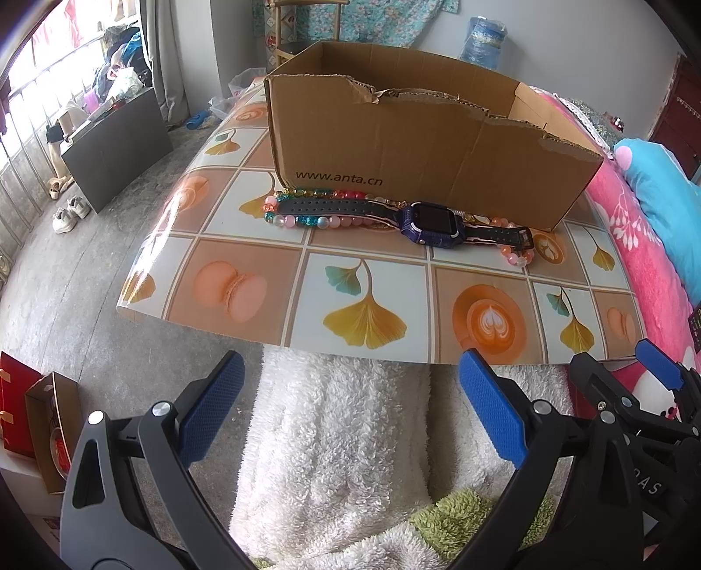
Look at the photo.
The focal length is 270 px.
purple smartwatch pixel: (432, 224)
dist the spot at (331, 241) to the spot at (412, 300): 79 millimetres.
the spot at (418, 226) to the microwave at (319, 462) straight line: Not visible.
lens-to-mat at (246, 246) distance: 204 millimetres.
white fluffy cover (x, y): (342, 439)
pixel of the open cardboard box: (416, 145)
